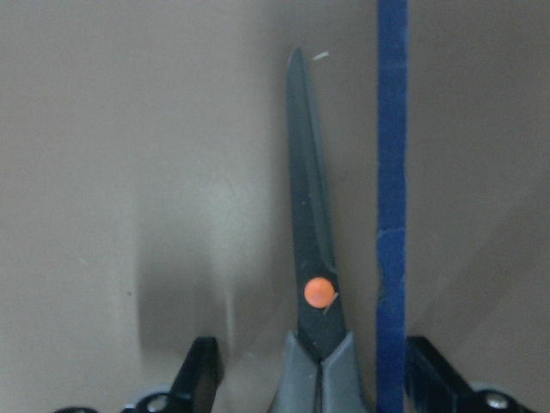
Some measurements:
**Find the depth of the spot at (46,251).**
The distance from the camera to the spot at (46,251) is 5.6 in.

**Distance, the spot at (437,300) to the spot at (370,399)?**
The estimated distance from the spot at (370,399) to the spot at (437,300) is 1.7 in.

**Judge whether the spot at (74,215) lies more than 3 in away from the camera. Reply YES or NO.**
YES

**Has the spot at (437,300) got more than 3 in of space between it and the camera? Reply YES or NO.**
YES

